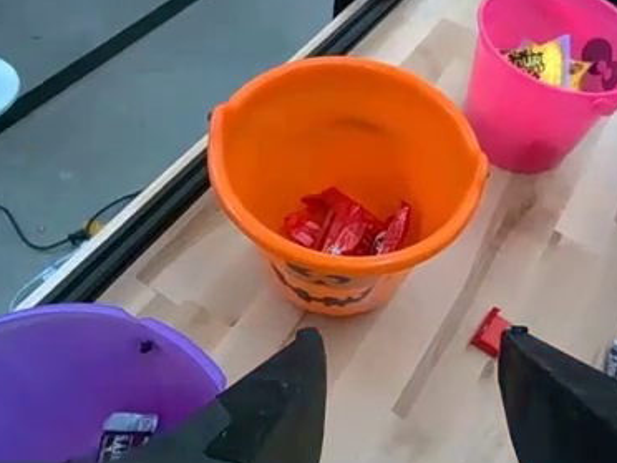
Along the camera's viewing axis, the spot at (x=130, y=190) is 151 centimeters out.
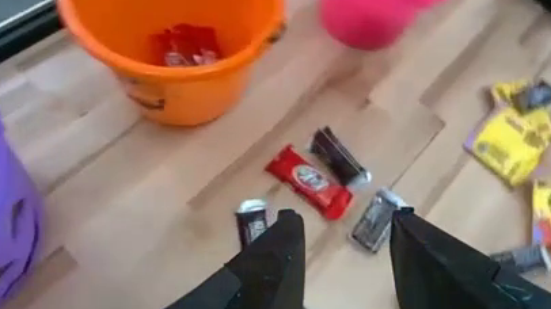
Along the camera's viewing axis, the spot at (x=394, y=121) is 48 centimeters out.
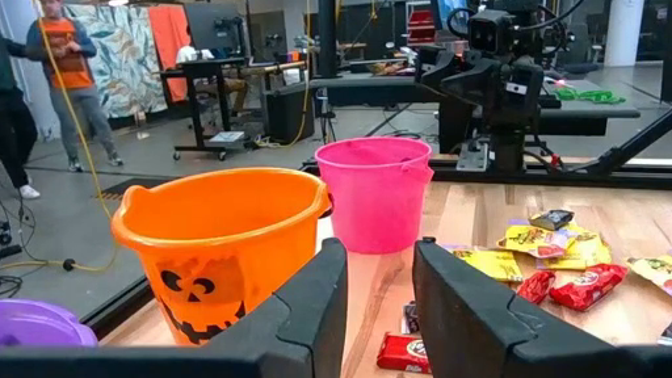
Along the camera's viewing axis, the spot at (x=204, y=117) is 511 centimeters out.
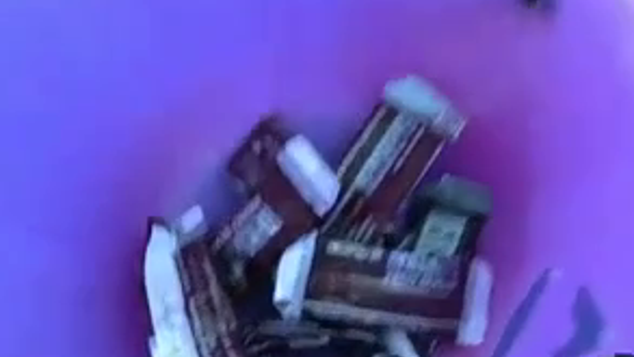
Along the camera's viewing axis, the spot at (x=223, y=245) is 25 centimeters out.
